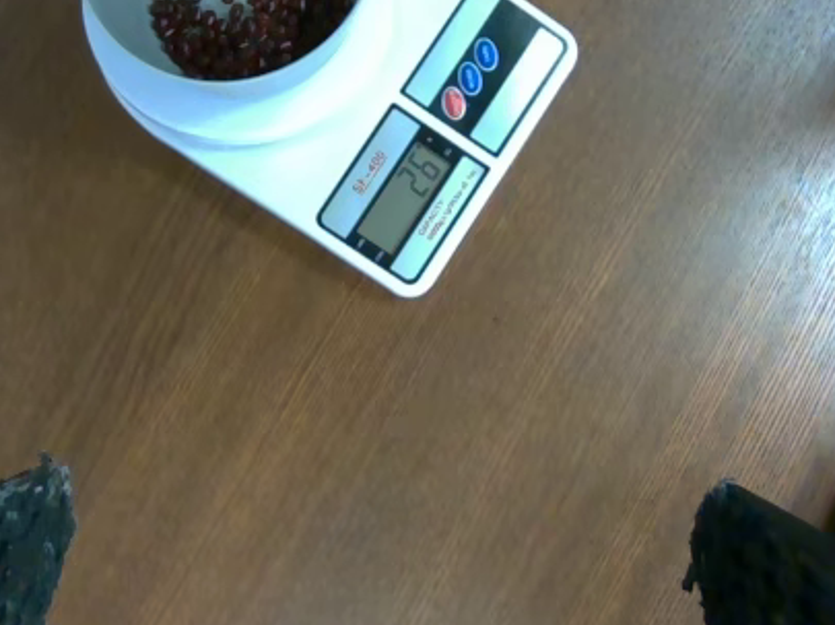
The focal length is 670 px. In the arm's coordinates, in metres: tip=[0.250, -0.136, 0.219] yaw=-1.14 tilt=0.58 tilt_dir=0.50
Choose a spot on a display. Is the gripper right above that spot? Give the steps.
Display: at (417, 180)
Going straight down, the gripper lands at: (412, 406)
Offset right in the image ~ 0.001 m
Offset up in the image ~ 0.106 m
Image right, in the arm's axes = (cos(yaw), sin(yaw)) = (cos(-1.14), sin(-1.14)) = (0.418, -0.909)
Image up, in the arm's axes = (-sin(yaw), cos(yaw)) = (0.909, 0.418)
Move = offset right * image right + offset up * image up = 0.001 * (0.418, -0.909) + 0.106 * (0.909, 0.418) = (0.097, 0.043) m
Goal = tip + move = (0.250, -0.136) + (0.097, 0.043) = (0.347, -0.093) m
Length of the move = sqrt(0.097**2 + 0.043**2) = 0.106 m
Lined up (within 0.02 m)? 0.106 >= 0.02, so no
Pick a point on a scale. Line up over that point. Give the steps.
Scale: at (372, 153)
Going straight down, the gripper lands at: (412, 406)
Offset right in the image ~ -0.020 m
Offset up in the image ~ 0.118 m
Image right, in the arm's axes = (cos(yaw), sin(yaw)) = (cos(-1.14), sin(-1.14)) = (0.418, -0.909)
Image up, in the arm's axes = (-sin(yaw), cos(yaw)) = (0.909, 0.418)
Move = offset right * image right + offset up * image up = -0.020 * (0.418, -0.909) + 0.118 * (0.909, 0.418) = (0.099, 0.068) m
Goal = tip + move = (0.250, -0.136) + (0.099, 0.068) = (0.349, -0.068) m
Length of the move = sqrt(0.099**2 + 0.068**2) = 0.120 m
Lined up to begin with (within 0.02 m)? 0.120 >= 0.02, so no
